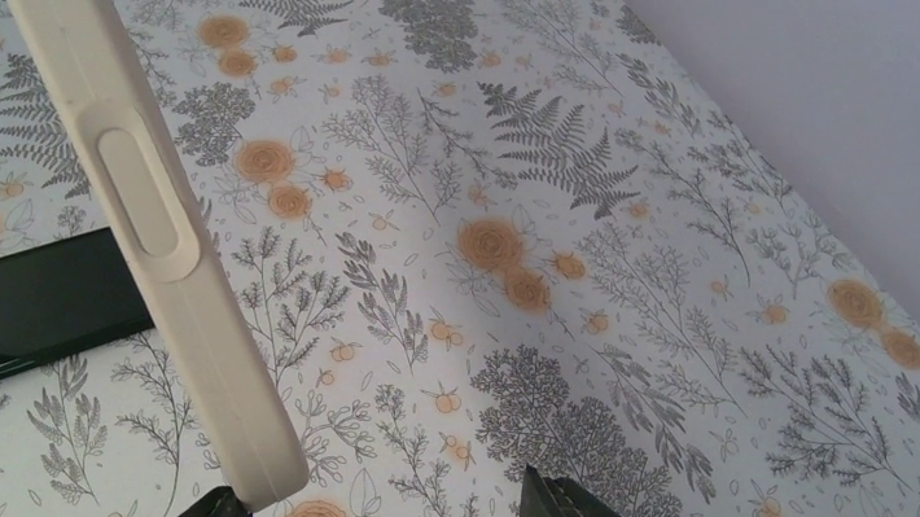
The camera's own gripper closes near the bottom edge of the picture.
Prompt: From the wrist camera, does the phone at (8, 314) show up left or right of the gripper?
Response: left

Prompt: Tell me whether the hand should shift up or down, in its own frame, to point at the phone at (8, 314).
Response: down

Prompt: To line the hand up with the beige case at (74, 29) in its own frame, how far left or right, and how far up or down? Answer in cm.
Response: left: 4.6; up: 7.5

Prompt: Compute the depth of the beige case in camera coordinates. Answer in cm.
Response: 7.7

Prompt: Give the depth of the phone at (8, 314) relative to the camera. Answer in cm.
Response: 31.8

